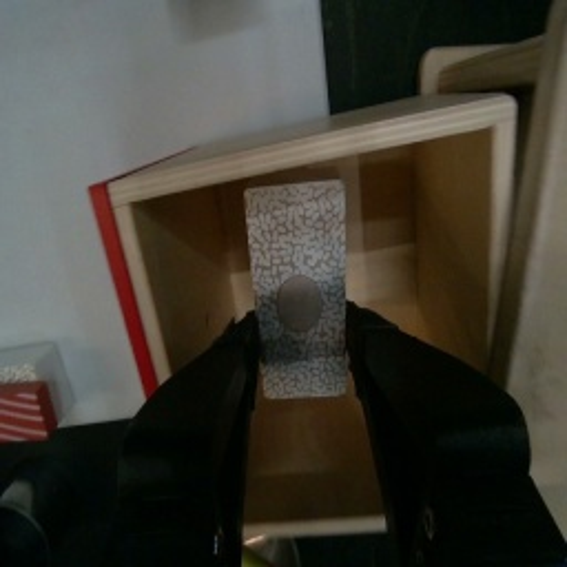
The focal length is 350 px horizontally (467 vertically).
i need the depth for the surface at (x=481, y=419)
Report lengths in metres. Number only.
0.072
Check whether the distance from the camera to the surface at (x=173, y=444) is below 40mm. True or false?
false
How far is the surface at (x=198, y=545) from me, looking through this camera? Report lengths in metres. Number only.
0.065
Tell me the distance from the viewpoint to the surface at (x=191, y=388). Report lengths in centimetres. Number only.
8.7
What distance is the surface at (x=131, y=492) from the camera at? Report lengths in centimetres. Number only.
7.0
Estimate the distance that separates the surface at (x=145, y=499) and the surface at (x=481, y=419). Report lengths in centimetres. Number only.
7.1
